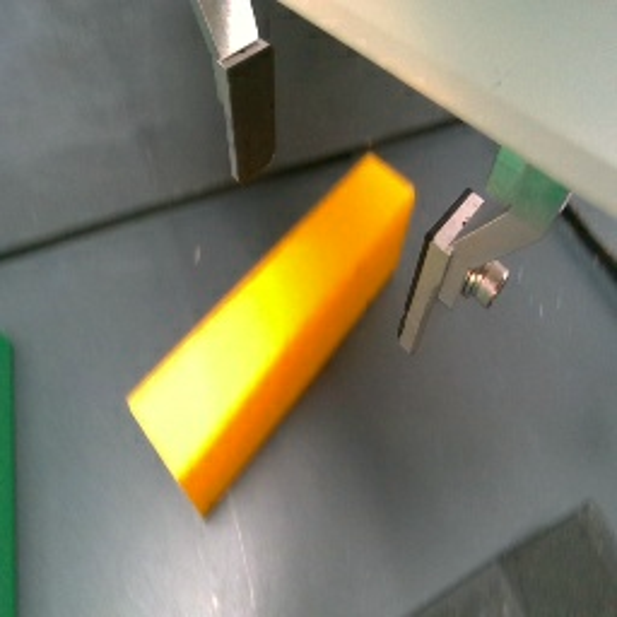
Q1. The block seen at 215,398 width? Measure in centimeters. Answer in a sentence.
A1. It measures about 5.3 cm.

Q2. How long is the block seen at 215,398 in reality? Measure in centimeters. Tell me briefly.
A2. Estimated 14.9 cm.

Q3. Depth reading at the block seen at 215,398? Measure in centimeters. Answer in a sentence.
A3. Its depth is about 14.0 cm.

